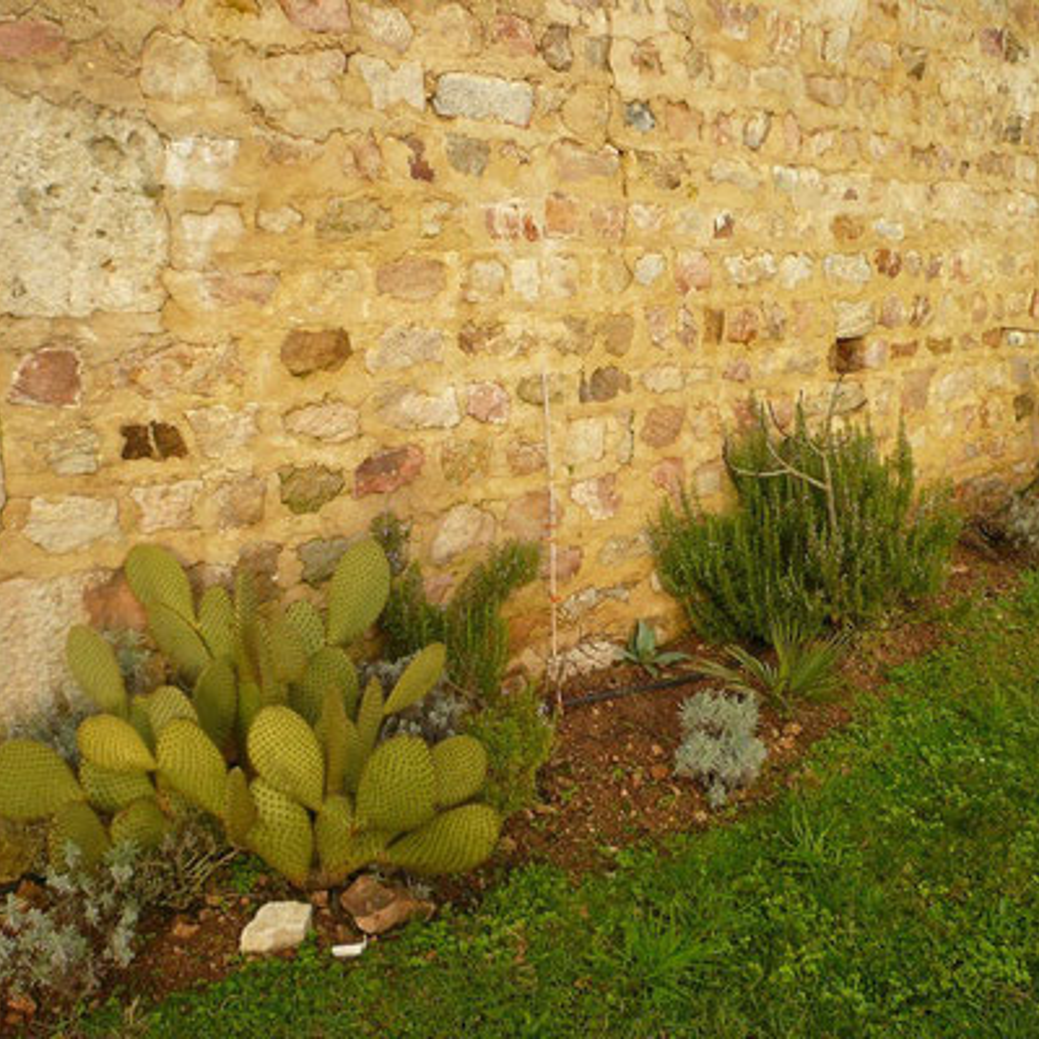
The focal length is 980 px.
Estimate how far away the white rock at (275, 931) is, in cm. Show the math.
Edges: (243, 927), (311, 927)
Physical size ≈ 15.3 cm
Size in the image = 311 - 243 = 68 px
Depth = focal length · physical size / size in the image = 980 · 15.3 / 68 = 220.5 cm
